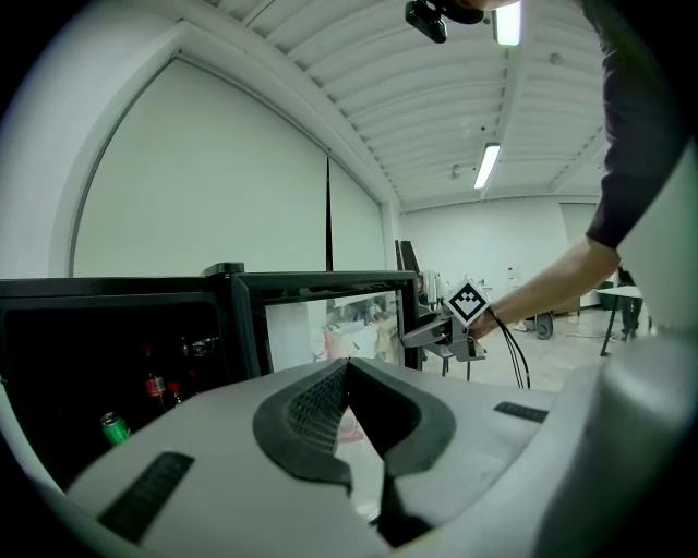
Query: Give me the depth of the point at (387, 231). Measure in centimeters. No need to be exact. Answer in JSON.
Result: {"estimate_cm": 331}
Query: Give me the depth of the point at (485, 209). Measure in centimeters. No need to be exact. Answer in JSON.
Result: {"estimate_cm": 307}
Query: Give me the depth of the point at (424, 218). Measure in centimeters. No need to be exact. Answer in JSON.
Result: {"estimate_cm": 375}
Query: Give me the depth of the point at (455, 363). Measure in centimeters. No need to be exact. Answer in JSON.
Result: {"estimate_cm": 168}
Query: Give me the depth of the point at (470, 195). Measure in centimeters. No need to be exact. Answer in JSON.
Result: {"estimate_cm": 314}
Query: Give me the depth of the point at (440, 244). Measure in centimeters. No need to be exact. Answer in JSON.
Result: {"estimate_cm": 358}
